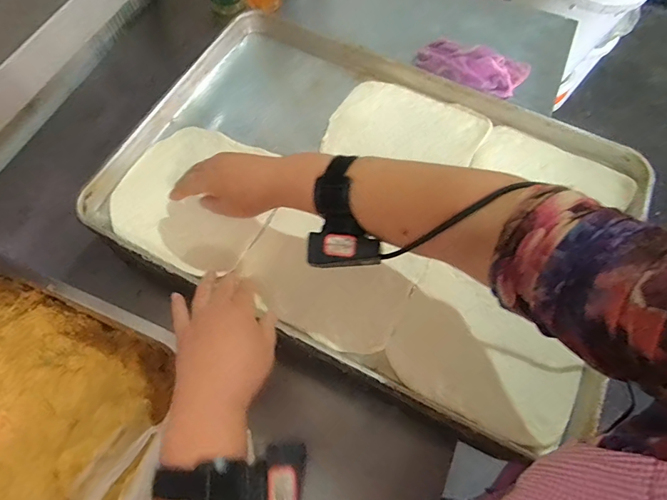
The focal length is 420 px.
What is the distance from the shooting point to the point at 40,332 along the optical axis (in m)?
0.453

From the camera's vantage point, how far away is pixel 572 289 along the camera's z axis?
10.69 inches

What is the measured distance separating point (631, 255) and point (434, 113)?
0.375 metres

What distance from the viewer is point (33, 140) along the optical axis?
678mm

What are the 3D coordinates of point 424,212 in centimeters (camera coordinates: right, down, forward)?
(7.6, -3.1, 34.8)

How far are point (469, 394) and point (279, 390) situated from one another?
0.495 m

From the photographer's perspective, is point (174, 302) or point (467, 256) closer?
point (467, 256)

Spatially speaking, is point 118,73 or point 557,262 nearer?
point 557,262

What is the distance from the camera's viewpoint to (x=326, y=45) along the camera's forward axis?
0.605 m

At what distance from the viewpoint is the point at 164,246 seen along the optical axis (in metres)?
0.481

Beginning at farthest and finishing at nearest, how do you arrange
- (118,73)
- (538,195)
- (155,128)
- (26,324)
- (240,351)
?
(118,73) > (155,128) > (26,324) > (240,351) > (538,195)

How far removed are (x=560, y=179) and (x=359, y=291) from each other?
1.003 feet

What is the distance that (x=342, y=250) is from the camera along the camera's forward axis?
15.11 inches

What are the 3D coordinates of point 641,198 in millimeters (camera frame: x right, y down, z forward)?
(376, -63, 516)

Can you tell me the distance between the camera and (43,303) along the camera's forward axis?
1.519 feet

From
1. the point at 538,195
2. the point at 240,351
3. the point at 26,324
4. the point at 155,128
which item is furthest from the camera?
the point at 155,128

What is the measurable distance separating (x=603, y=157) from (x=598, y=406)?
32.1 cm

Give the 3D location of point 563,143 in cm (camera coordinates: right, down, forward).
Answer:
(30.3, -14.1, 55.6)

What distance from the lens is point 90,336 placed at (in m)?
0.469

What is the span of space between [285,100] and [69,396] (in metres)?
0.463

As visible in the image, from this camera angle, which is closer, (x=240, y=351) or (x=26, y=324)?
(x=240, y=351)

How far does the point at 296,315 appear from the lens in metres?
0.461

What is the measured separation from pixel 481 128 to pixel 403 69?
0.439ft
